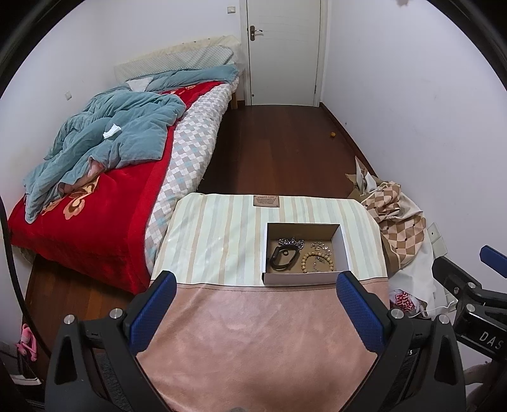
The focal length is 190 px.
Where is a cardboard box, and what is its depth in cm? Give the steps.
Pixel: (330, 235)
Edge pixels: (305, 223), (305, 285)
Apparent size = 285 - 223 = 62 px
Real size ≈ 13.8 cm
Depth = focal length × real size / apparent size = 190 × 13.8 / 62 = 42.3 cm
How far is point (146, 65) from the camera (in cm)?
146.6
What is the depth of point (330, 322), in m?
0.351
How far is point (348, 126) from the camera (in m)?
1.535
